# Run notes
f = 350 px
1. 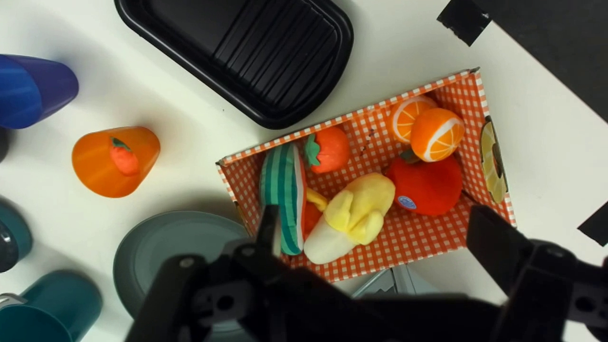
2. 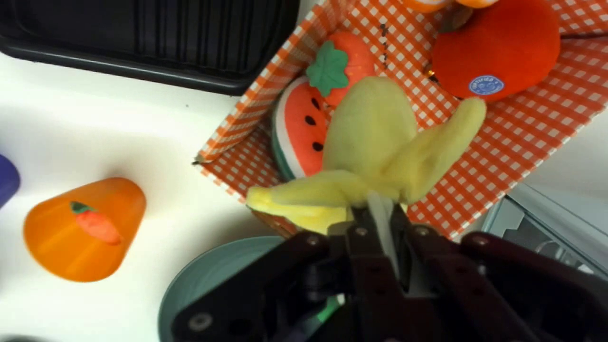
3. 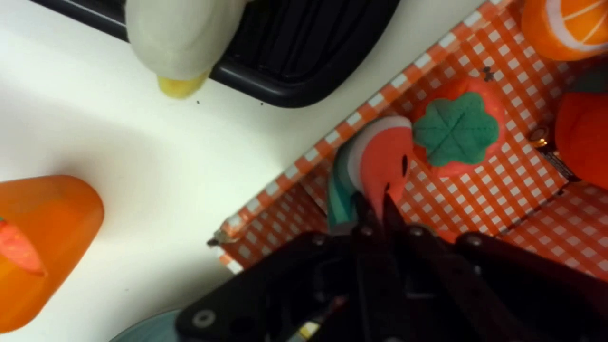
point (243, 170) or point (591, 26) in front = Point (591, 26)
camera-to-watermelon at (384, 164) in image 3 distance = 17 cm
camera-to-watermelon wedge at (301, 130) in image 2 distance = 26 cm
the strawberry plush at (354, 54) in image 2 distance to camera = 25 cm
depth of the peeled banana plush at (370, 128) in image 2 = 16 cm
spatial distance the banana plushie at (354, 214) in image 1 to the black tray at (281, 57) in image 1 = 20 cm
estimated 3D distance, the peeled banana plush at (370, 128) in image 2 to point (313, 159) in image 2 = 9 cm
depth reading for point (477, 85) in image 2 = 25 cm
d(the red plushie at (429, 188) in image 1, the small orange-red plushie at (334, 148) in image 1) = 11 cm
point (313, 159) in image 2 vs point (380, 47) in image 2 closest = Point (313, 159) in image 2
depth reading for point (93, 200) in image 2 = 28 cm
